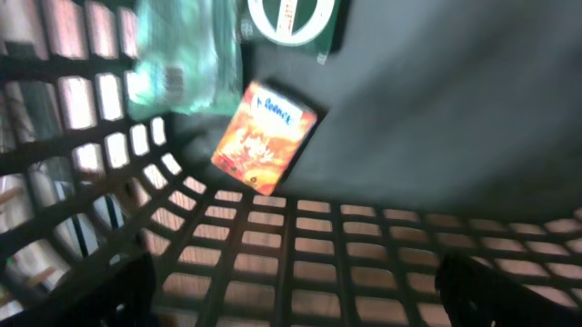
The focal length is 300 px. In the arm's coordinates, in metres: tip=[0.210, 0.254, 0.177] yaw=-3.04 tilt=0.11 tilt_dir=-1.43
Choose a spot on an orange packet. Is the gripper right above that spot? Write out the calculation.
Orange packet: at (265, 137)
Spot straight below the gripper: (293, 149)
Offset right in the image ≈ -0.020 m
Offset up in the image ≈ 0.008 m
Image right, in the arm's axes = (cos(yaw), sin(yaw)) = (cos(-3.04), sin(-3.04)) = (-0.995, -0.101)
Image up, in the arm's axes = (-sin(yaw), cos(yaw)) = (0.101, -0.995)
Move = offset right · image right + offset up · image up = -0.020 · (-0.995, -0.101) + 0.008 · (0.101, -0.995) = (0.021, -0.006) m
New position = tip + move = (0.210, 0.254) + (0.021, -0.006) = (0.231, 0.248) m
Distance to move = √(0.021² + (-0.006)²) = 0.022 m
Lined up (within 0.02 m)? 0.022 ≥ 0.02, so no
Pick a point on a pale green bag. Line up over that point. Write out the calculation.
Pale green bag: at (183, 63)
Spot straight below the gripper: (293, 149)
Offset right in the image ≈ -0.070 m
Offset up in the image ≈ 0.060 m
Image right, in the arm's axes = (cos(yaw), sin(yaw)) = (cos(-3.04), sin(-3.04)) = (-0.995, -0.101)
Image up, in the arm's axes = (-sin(yaw), cos(yaw)) = (0.101, -0.995)
Move = offset right · image right + offset up · image up = -0.070 · (-0.995, -0.101) + 0.060 · (0.101, -0.995) = (0.076, -0.053) m
New position = tip + move = (0.210, 0.254) + (0.076, -0.053) = (0.286, 0.201) m
Distance to move = √(0.076² + (-0.053)²) = 0.093 m
Lined up before the move (within 0.02 m)? 0.093 ≥ 0.02, so no
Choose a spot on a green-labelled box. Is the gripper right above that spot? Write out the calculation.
Green-labelled box: at (294, 18)
Spot straight below the gripper: (293, 149)
Offset right in the image ≈ 0.000 m
Offset up in the image ≈ 0.087 m
Image right, in the arm's axes = (cos(yaw), sin(yaw)) = (cos(-3.04), sin(-3.04)) = (-0.995, -0.101)
Image up, in the arm's axes = (-sin(yaw), cos(yaw)) = (0.101, -0.995)
Move = offset right · image right + offset up · image up = 0.000 · (-0.995, -0.101) + 0.087 · (0.101, -0.995) = (0.009, -0.087) m
New position = tip + move = (0.210, 0.254) + (0.009, -0.087) = (0.219, 0.167) m
Distance to move = √(0.009² + (-0.087)²) = 0.087 m
Lined up (within 0.02 m)? 0.087 ≥ 0.02, so no
